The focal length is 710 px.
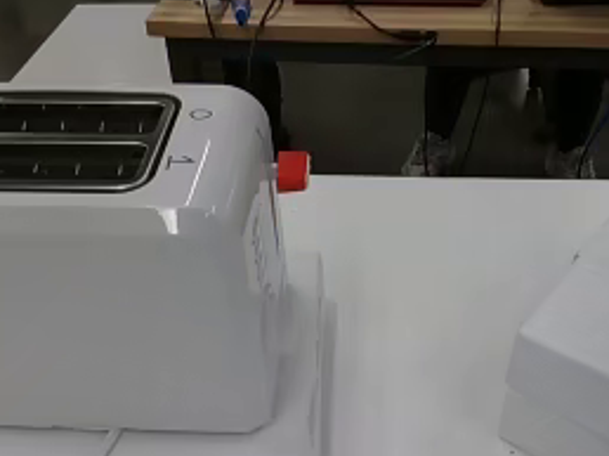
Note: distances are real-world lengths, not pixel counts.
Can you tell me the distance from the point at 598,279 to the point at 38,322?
36.8cm

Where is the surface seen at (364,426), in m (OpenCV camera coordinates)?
(0.045, 0.150, 0.538)

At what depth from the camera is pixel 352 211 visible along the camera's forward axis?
73.8 cm

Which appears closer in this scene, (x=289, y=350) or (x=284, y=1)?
(x=289, y=350)

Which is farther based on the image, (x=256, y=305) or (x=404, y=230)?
(x=404, y=230)

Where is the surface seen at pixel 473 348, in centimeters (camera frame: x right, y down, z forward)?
(13.9, 10.0, 59.2)

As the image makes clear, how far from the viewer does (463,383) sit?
1.854ft

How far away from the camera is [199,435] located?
1.550 ft

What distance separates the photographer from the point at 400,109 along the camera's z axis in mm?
2437

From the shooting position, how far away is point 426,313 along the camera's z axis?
625mm

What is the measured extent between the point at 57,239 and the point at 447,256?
1.320ft

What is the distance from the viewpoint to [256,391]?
0.446 metres

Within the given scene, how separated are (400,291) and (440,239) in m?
0.084

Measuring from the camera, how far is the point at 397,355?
23.22 inches

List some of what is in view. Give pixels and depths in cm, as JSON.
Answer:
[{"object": "white toaster", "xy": [97, 256], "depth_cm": 38.3}, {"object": "white box", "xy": [598, 362], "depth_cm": 44.2}, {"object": "red lever", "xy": [291, 171], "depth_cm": 46.1}]

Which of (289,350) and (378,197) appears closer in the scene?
(289,350)

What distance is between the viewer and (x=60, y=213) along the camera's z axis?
0.374 metres

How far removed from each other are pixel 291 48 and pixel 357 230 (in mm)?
683
